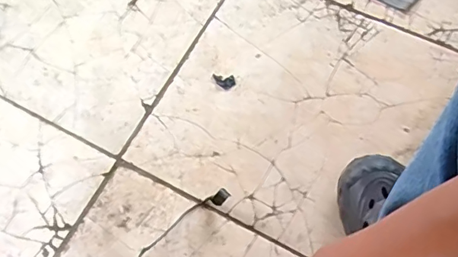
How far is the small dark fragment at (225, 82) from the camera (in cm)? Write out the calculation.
Endpoints: (212, 77), (235, 79)
Physical size: about 3.6 cm
Apparent size = sqrt((235 - 212)^2 + (79 - 77)^2) = 23 px
Focal length: about 470 px
Depth = focal length * physical size / apparent size = 470 * 3.6 / 23 = 73.6 cm
